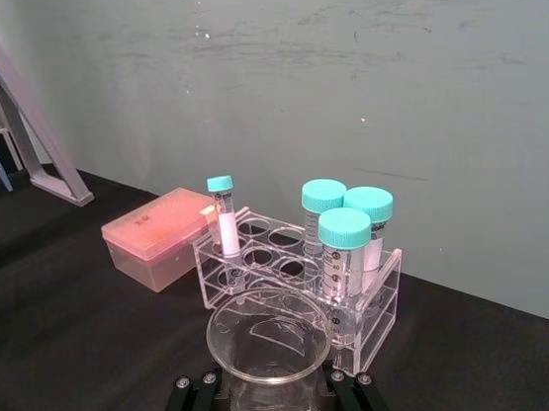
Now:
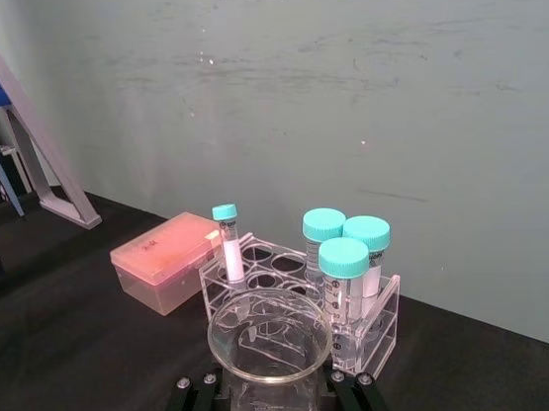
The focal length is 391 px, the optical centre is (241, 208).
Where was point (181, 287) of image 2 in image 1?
[175, 264]
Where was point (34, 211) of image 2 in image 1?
[24, 189]
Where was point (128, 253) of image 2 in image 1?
[119, 228]
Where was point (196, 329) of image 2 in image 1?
[190, 305]
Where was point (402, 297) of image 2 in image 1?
[402, 274]
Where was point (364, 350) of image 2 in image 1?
[363, 325]
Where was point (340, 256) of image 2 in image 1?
[341, 225]
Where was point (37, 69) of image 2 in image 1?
[27, 45]
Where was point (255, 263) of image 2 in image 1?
[252, 238]
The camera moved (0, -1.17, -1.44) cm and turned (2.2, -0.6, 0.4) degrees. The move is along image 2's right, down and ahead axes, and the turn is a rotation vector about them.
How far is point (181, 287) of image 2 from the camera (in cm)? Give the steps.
Match in image 1: (175, 264)
Lens distortion: small
With the camera's turn undone = (175, 264) rotated by (-2.2, 0.6, -0.4) degrees = (179, 280)
Disparity in y = 280 - 287 = -7 px, too small to triangulate
Estimated depth ~ 41.6 cm
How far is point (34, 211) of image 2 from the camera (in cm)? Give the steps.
Match in image 1: (24, 189)
Lens distortion: small
With the camera's turn undone = (24, 189) rotated by (-2.2, 0.6, -0.4) degrees = (29, 206)
Disparity in x = 29 - 34 = -5 px, too small to triangulate
Estimated depth ~ 69.1 cm
